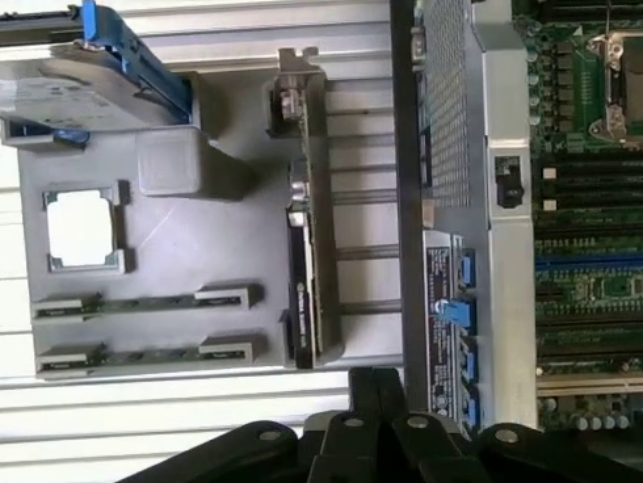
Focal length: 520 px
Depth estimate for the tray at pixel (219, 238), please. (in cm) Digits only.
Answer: 36.2
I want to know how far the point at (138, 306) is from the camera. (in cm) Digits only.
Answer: 36.4
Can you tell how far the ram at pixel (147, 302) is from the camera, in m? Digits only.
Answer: 0.364
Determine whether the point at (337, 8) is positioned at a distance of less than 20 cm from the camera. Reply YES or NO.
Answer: NO.
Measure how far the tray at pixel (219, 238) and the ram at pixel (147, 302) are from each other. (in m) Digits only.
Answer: 0.068
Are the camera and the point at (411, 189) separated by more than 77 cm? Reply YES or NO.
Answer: NO.
